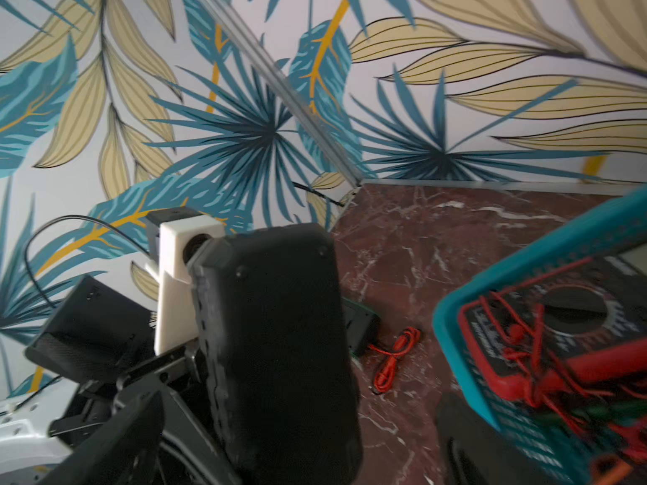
In a straight line, how far is the teal basket at column 618, row 215 from the fingertips? No need to be exact.
35 cm
What's the approach-axis offset to the multimeter at column 621, row 313 from the fingertips? No need to be exact.
11 cm
What side-to-side motion aligns the claw with the multimeter at column 621, row 313? No need to be exact.
Right by 25 cm
